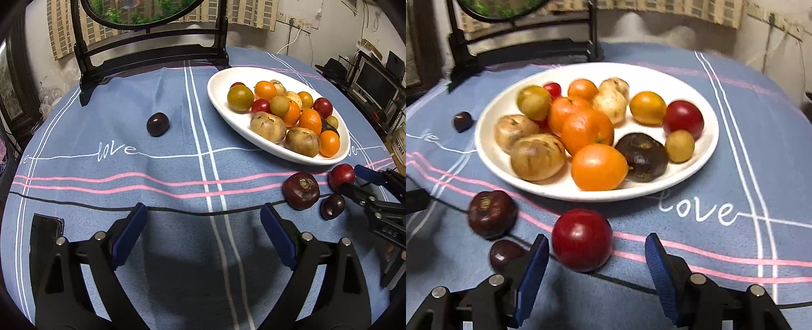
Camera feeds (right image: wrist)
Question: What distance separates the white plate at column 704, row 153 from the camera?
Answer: The z-distance from the camera to the white plate at column 704, row 153 is 158 mm.

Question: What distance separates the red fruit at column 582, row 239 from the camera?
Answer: The z-distance from the camera to the red fruit at column 582, row 239 is 110 mm.

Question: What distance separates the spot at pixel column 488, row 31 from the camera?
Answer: The z-distance from the camera to the spot at pixel column 488, row 31 is 934 mm.

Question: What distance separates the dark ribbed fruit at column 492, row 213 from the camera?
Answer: The z-distance from the camera to the dark ribbed fruit at column 492, row 213 is 132 mm.

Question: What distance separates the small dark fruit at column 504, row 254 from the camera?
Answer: The z-distance from the camera to the small dark fruit at column 504, row 254 is 106 mm.

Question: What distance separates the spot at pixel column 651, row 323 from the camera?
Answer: The z-distance from the camera to the spot at pixel column 651, row 323 is 98 mm.

